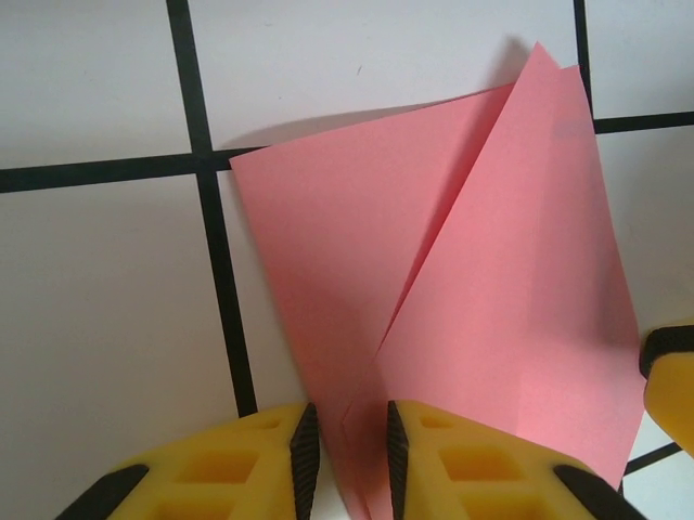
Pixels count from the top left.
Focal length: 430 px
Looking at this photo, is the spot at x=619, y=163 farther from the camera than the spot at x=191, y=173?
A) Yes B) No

A) Yes

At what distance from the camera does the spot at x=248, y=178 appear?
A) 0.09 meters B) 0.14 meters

A) 0.09 meters

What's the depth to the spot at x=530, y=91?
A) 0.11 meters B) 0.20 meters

A) 0.11 meters

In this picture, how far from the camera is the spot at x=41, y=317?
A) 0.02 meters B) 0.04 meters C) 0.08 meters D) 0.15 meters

C) 0.08 meters

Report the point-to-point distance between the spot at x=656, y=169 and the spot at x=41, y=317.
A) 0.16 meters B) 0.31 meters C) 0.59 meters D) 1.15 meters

A) 0.16 meters

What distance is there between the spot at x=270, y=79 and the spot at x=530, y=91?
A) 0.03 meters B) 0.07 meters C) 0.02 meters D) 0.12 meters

B) 0.07 meters

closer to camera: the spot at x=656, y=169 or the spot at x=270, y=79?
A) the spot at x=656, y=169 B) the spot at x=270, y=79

B) the spot at x=270, y=79

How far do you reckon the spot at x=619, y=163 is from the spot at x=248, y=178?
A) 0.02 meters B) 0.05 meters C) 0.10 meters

C) 0.10 meters

